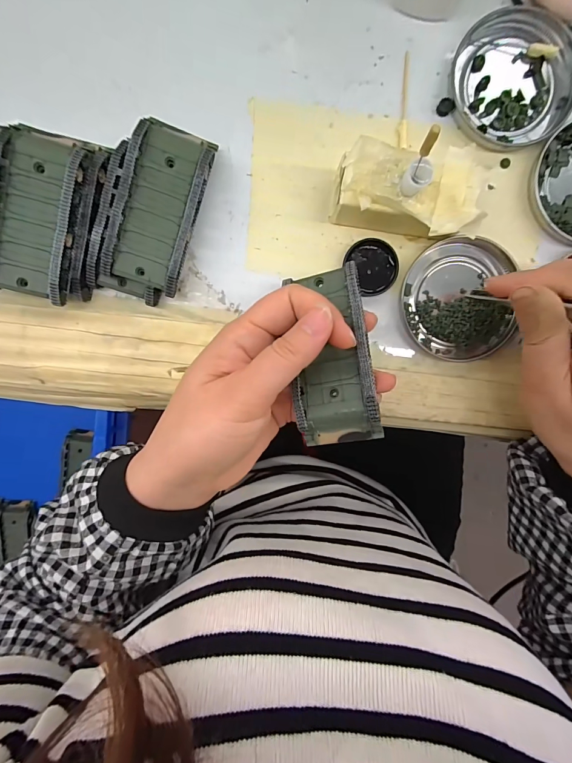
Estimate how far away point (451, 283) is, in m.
0.23
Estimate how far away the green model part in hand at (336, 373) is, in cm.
19.1
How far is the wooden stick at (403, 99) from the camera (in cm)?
22.3
